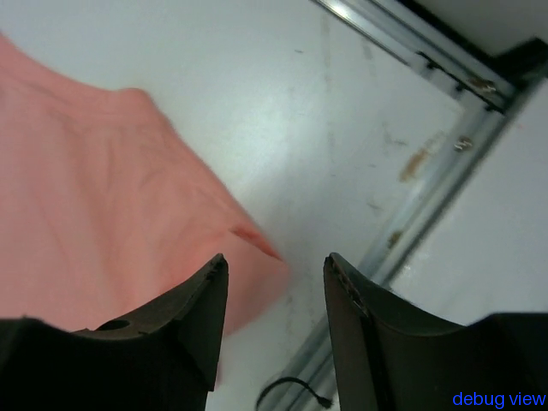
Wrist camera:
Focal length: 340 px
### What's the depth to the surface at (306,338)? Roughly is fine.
Looks like 280 mm.

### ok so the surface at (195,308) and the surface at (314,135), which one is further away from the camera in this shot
The surface at (314,135) lies farther out.

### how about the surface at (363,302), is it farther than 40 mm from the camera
Yes

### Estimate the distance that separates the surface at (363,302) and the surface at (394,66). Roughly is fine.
~213 mm

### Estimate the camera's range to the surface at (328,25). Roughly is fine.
It's about 243 mm away.

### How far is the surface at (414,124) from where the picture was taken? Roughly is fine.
Around 254 mm.

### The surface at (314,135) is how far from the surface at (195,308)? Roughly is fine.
It's about 192 mm.

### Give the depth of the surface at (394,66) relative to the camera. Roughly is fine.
Maybe 247 mm.

